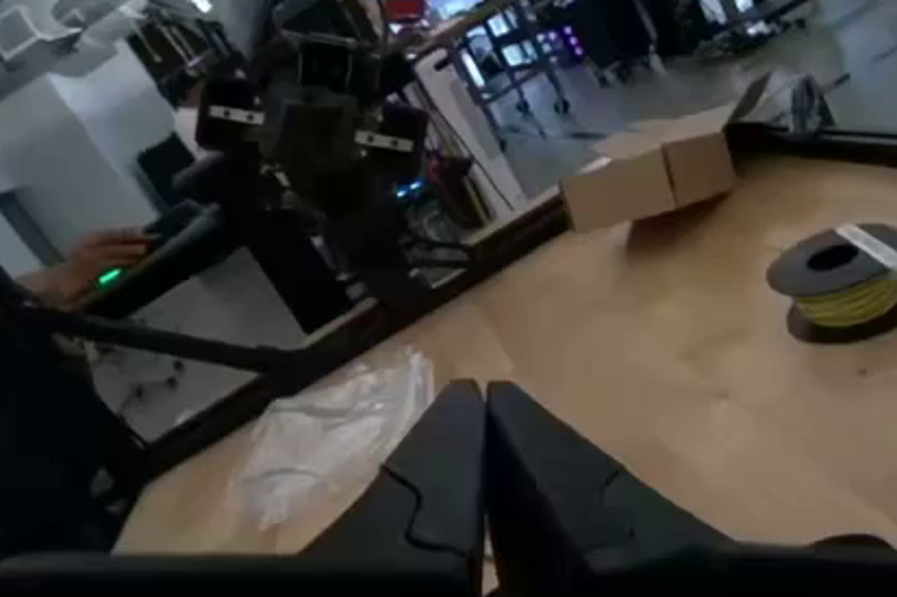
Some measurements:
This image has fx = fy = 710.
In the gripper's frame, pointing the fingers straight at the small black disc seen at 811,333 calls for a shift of 214 mm right and 102 mm down.
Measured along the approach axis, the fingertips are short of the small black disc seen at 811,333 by 258 mm.
